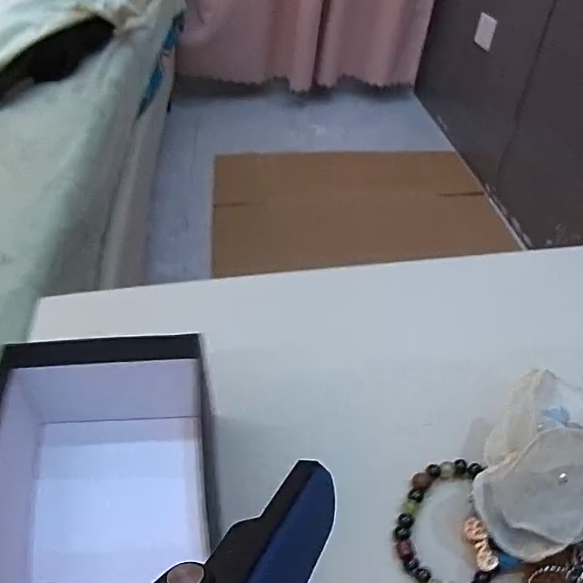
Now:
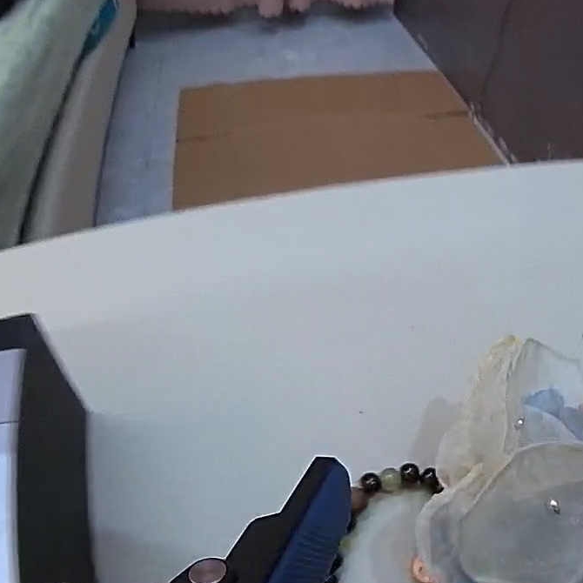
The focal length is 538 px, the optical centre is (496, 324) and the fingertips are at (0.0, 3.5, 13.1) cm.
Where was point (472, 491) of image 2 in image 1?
[508, 465]
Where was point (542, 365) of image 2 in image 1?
[556, 390]
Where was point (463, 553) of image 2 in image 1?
[501, 506]
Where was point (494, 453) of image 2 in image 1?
[524, 440]
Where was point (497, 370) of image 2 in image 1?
[525, 390]
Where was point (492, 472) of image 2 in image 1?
[521, 452]
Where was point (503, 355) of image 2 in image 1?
[530, 380]
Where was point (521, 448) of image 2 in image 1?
[541, 435]
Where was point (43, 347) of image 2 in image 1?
[201, 361]
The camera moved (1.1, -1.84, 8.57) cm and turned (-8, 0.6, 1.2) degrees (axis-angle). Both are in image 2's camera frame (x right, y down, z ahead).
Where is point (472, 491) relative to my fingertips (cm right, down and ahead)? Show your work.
In image 1: (508, 465)
Lens distortion: small
With the camera's turn undone = (508, 465) rotated by (8, -0.6, -1.2) degrees = (504, 387)
Disparity in y = 387 − 491 = -104 px
Pixels from centre = 387 − 324 = 63 px
Depth = (focal length × move down − pixels from centre × move ahead) ÷ disparity = (538 × (-1.84) − 63 × 8.57) ÷ (-104) = (-989.92 − 539.91) ÷ (-104) = -1529.83 ÷ (-104) = 14.7 cm
Right of the camera = (x − centre x) × depth ÷ focal length = (472 − 496) × 14.7 ÷ 538 = -0.7 cm
Down from the camera = (y − centre y) × depth ÷ focal length = (491 − 324) × 14.7 ÷ 538 = 4.6 cm
Offset = (right, down, depth) − fingertips = (-0.7, 4.6, 14.7) − (0.0, 3.5, 13.1) = (-0.7, 1.1, 1.6) cm
Between the fingers? maybe
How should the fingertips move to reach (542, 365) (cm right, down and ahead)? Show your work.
In image 1: (556, 390)
Lens distortion: small
With the camera's turn undone = (556, 390) rotated by (8, -0.6, -1.2) degrees = (550, 313)
Disparity in y = 313 − 365 = -52 px
Pixels from centre = 313 − 324 = -11 px
Depth = (focal length × move down − pixels from centre × move ahead) ÷ disparity = (538 × (-1.84) − (-11) × 8.57) ÷ (-52) = (-989.92 − (-94.27)) ÷ (-52) = -895.65 ÷ (-52) = 17.2 cm
Right of the camera = (x − centre x) × depth ÷ focal length = (542 − 496) × 17.2 ÷ 538 = 1.5 cm
Down from the camera = (y − centre y) × depth ÷ focal length = (365 − 324) × 17.2 ÷ 538 = 1.3 cm
Offset = (right, down, depth) − fingertips = (1.5, 1.3, 17.2) − (0.0, 3.5, 13.1) = (1.5, -2.2, 4.1) cm
Between the fingers? no
